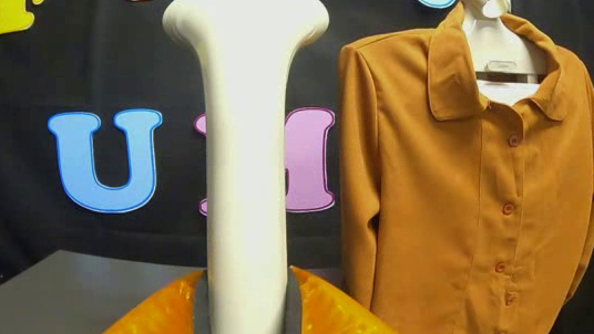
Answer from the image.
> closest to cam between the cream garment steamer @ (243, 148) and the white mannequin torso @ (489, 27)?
The cream garment steamer
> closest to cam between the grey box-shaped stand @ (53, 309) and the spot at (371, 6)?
The grey box-shaped stand @ (53, 309)
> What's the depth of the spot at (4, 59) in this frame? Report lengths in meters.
About 0.729 m
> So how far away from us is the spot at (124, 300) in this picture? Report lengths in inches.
About 18.2 in
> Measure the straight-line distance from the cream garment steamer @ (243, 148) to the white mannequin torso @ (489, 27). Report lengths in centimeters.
About 45.1 cm
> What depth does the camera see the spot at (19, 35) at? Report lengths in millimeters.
About 727 mm
